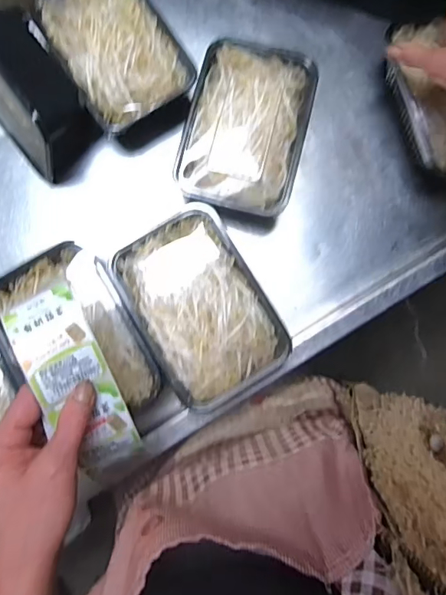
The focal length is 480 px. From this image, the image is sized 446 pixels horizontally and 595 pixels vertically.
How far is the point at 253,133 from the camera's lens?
0.47 meters

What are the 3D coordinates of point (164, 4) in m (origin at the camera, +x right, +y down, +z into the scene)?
(-0.071, -0.358, 0.534)

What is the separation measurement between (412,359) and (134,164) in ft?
3.28

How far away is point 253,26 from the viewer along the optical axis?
1.756 ft

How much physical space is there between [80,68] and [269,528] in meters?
0.45

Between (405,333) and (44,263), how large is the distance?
1.04 metres

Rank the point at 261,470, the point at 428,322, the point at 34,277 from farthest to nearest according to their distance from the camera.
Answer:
the point at 428,322, the point at 34,277, the point at 261,470

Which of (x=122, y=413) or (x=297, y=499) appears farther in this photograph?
(x=122, y=413)

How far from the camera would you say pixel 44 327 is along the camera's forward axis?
13.78 inches

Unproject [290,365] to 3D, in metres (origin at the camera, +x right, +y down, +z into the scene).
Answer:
(0.067, 0.065, 0.499)

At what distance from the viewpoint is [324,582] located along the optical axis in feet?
0.77

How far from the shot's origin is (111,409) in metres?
0.38

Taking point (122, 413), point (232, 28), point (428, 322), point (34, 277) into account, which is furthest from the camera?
point (428, 322)

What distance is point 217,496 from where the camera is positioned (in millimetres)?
310

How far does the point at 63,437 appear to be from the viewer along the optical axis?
1.095 feet

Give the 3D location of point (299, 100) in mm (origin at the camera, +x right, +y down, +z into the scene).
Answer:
(82, -210, 487)

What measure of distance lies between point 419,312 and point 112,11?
1.07m

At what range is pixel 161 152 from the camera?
0.53 m

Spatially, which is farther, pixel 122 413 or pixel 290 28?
pixel 290 28

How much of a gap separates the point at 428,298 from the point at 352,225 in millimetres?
798

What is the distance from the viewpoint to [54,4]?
47.3cm

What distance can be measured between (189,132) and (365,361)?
94.5 cm
